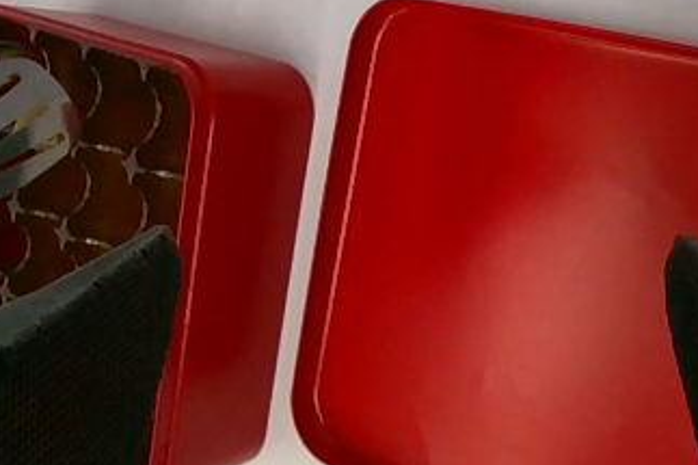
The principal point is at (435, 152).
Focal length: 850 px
Please determine the vector pointing from the gripper's fingertips to the red lid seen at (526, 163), with components in meters along the camera axes (x right, y down, z forward). 0.034, -0.014, 0.141
